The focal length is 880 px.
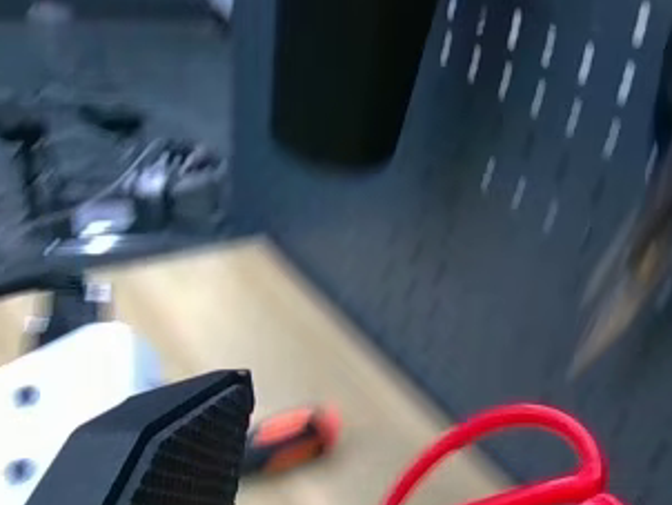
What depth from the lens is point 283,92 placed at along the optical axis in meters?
0.39

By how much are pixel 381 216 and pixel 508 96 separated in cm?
14.4

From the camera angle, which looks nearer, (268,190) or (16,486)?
(16,486)

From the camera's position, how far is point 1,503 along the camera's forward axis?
19.1 centimetres

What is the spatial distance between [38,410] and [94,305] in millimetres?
44

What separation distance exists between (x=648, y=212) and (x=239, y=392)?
0.734 ft

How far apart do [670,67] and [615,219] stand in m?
0.09

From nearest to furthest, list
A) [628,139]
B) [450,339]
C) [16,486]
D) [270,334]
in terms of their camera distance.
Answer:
[16,486], [628,139], [450,339], [270,334]

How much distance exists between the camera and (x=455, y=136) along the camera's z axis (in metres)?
0.44

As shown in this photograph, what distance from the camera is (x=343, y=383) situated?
0.53 m

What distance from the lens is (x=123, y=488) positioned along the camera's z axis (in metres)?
0.07

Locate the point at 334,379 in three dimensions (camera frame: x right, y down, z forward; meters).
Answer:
(0.000, 0.077, 0.536)

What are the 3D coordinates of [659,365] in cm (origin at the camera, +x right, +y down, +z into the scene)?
(13.2, 4.6, 34.3)

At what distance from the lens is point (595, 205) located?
36.0cm

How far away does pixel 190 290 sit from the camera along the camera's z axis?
609 mm

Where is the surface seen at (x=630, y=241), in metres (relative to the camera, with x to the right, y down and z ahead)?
(0.105, -0.004, 0.303)

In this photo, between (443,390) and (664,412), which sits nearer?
(664,412)

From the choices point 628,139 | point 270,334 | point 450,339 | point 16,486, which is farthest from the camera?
point 270,334

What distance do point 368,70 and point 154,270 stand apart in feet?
1.00

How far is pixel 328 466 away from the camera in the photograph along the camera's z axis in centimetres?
46.7

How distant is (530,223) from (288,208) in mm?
267

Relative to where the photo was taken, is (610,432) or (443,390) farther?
(443,390)

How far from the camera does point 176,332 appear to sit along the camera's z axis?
0.57 meters
